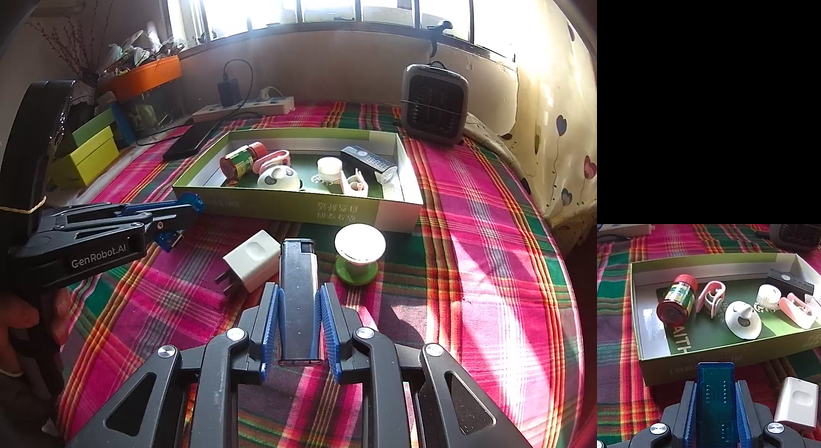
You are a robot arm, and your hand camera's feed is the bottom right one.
**How far does the translucent blue lighter @ column 716, row 405 sit from the pink clip @ column 711, row 297?
A) 8.4 centimeters
B) 13.8 centimeters**
B) 13.8 centimeters

**Edge to edge, how wide is the red-capped jar @ column 678, row 303?
A) 1.3 centimeters
B) 0.6 centimeters
C) 2.8 centimeters**
C) 2.8 centimeters

**How broad is the small white round case @ column 768, row 295? Measure in cm.**
2.6 centimeters

**Where along the depth axis is the green box @ column 749, row 355, counting from the camera?
A) 11.1 centimeters
B) 17.5 centimeters**
B) 17.5 centimeters

**Work out how far the small white round case @ column 768, row 295 is from the camera's viewpoint.
A) 11.1 centimeters
B) 50.5 centimeters
C) 23.6 centimeters
D) 5.2 centimeters**
C) 23.6 centimeters

**distance camera the translucent blue lighter @ column 716, row 405
A) 19.4 centimeters
B) 11.4 centimeters
C) 33.0 centimeters**
B) 11.4 centimeters

